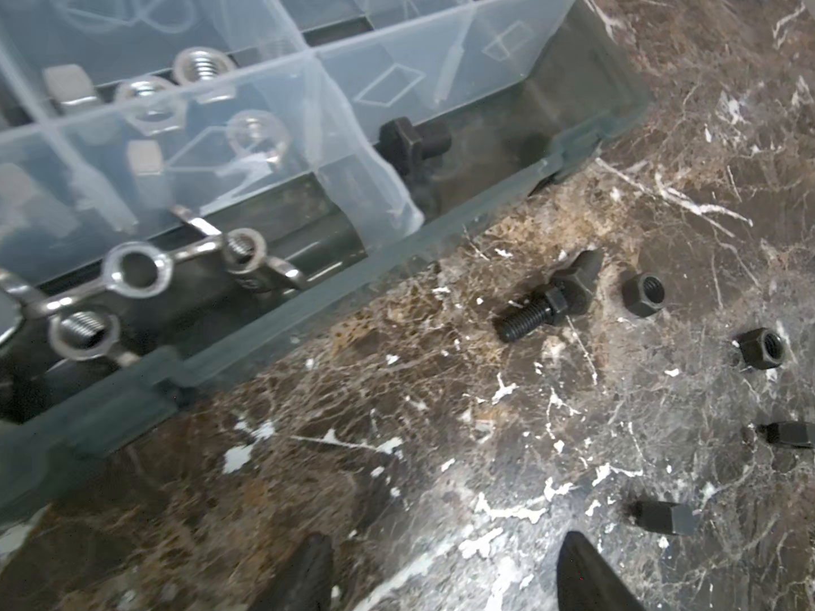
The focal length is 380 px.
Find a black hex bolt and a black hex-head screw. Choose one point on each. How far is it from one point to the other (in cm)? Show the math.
Black hex bolt: pixel (763, 350), depth ≈ 22.3 cm
Black hex-head screw: pixel (642, 291), depth ≈ 20.5 cm
Offset across the image ≈ 8.6 cm
Depth offset = 22.3 − 20.5 = 1.8 cm
Distance = √(offset across the image² + depth offset²) = √(8.6² + 1.8²) = 8.8 cm
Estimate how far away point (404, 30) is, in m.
0.136
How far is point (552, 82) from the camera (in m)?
0.218
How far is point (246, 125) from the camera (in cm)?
12.7
